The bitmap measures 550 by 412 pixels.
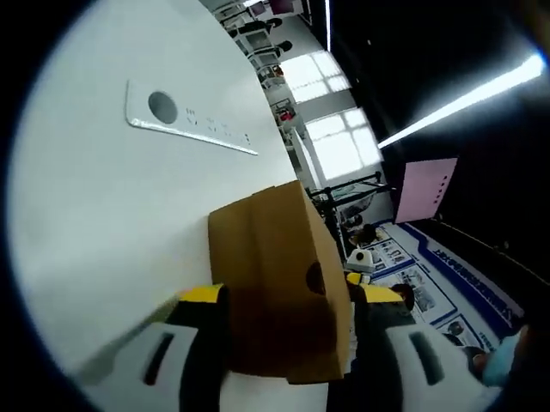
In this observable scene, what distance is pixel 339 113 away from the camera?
14.914 feet

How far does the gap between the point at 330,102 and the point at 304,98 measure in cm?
76.2

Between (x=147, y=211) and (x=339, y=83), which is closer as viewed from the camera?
(x=147, y=211)

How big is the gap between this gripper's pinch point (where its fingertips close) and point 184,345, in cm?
8.6

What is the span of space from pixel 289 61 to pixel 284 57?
21.0 cm

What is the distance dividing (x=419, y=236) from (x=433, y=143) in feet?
6.00

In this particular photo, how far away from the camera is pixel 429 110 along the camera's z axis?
1.79 metres

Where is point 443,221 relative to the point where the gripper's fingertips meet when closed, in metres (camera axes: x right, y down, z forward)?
(3.198, 0.217, 2.578)

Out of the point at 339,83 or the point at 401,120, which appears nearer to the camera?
the point at 401,120

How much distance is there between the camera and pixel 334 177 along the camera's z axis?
486.0 cm

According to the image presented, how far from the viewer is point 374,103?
10.954ft

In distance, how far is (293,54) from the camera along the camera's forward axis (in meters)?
3.98

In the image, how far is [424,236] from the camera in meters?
2.80

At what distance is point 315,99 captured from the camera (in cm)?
455.3

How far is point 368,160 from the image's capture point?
15.158 feet

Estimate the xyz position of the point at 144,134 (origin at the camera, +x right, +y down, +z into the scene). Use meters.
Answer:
(-0.153, -0.079, 0.137)

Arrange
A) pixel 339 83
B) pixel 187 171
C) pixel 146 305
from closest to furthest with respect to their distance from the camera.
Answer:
pixel 146 305 < pixel 187 171 < pixel 339 83

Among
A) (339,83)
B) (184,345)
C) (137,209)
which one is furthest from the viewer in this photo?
(339,83)

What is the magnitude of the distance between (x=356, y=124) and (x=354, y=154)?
2.883 ft

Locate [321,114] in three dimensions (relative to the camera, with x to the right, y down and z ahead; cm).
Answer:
(97.6, -267.0, 463.0)

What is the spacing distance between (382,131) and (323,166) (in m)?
1.92

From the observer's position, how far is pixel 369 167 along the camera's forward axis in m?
4.64

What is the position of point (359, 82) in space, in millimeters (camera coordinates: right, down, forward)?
(1739, -3028, 3358)

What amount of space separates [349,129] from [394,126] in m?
1.63

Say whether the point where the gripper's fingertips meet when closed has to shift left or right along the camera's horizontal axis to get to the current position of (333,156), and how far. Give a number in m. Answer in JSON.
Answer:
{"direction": "right", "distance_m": 1.265}

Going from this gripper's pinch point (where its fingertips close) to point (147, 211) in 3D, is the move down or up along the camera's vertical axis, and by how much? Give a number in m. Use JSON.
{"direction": "up", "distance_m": 0.047}

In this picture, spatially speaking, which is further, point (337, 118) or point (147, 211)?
point (337, 118)
